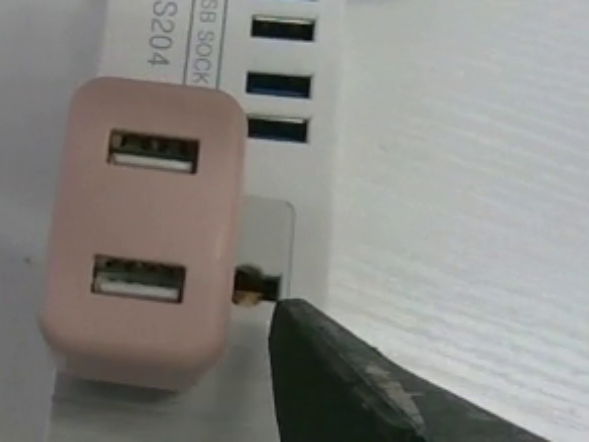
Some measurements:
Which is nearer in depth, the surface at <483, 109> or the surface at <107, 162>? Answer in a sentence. The surface at <107, 162> sits closer.
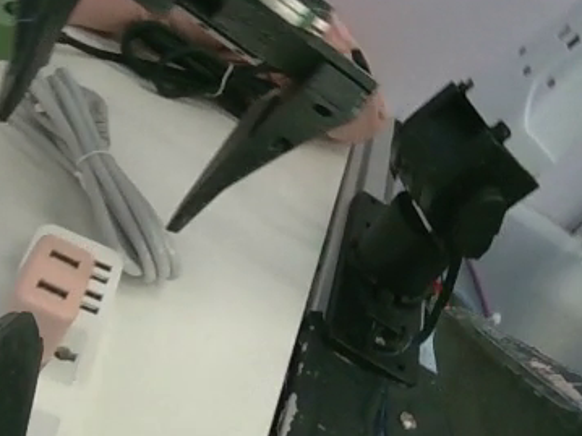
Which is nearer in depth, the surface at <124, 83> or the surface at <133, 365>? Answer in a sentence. The surface at <133, 365> sits closer.
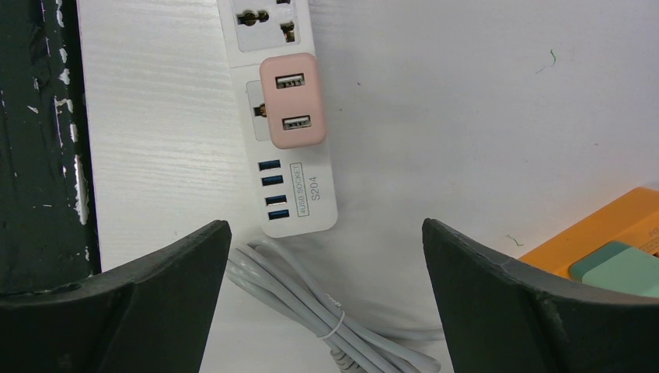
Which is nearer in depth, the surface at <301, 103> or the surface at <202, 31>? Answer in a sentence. The surface at <301, 103> sits closer.
